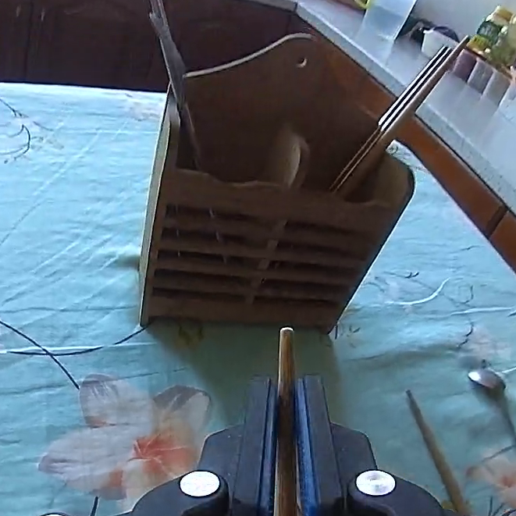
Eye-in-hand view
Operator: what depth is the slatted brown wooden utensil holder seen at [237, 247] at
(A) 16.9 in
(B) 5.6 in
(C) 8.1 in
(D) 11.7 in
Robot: D
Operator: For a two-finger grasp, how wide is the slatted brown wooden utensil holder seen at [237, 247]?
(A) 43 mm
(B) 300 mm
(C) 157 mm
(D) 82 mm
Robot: C
